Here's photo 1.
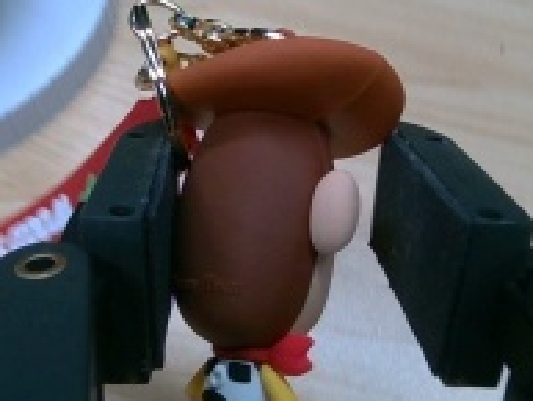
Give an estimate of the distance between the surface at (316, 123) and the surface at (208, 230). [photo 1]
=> 2.4 cm
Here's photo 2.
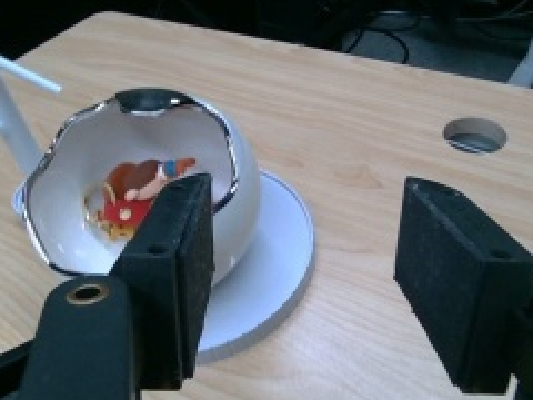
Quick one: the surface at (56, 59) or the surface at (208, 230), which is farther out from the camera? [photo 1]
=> The surface at (56, 59)
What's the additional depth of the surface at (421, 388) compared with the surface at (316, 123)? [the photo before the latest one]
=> 7.4 cm
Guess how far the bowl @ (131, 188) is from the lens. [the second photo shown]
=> 31.5 cm
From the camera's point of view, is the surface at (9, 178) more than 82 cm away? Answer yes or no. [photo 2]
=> No
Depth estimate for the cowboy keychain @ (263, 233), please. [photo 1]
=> 8.4 cm
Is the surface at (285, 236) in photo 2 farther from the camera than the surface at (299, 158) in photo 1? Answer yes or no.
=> Yes
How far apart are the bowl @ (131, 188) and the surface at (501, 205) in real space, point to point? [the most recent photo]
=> 25.6 cm
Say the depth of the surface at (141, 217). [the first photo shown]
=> 7.1 cm
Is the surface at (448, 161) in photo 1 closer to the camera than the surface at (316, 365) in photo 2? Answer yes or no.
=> Yes
